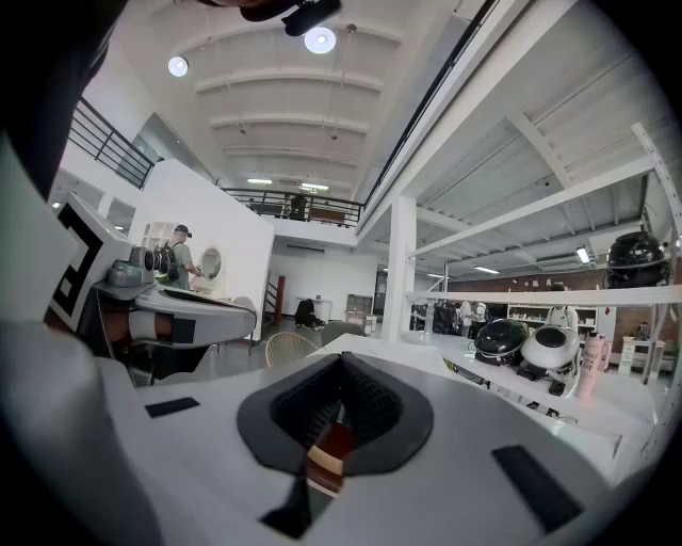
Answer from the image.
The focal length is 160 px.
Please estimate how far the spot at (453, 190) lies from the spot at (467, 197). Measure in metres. 0.29
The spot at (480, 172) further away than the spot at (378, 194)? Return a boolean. False
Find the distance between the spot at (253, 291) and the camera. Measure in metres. 2.33
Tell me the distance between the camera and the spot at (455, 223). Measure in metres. 2.36
